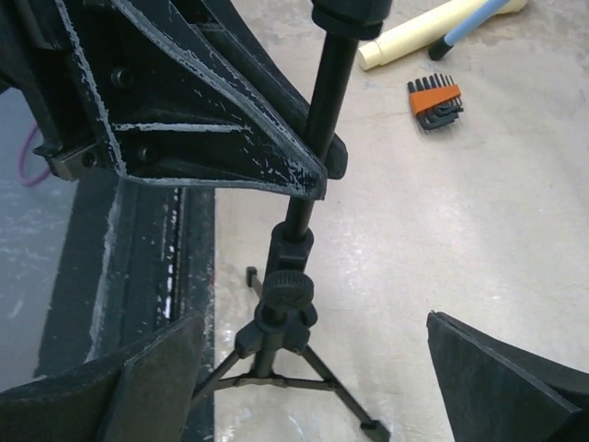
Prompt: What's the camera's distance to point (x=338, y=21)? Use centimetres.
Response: About 10.7 cm

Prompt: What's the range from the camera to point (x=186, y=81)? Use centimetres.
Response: About 14.0 cm

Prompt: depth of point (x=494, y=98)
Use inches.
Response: About 16.2 in

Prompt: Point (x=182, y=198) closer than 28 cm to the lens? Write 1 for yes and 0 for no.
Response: 0

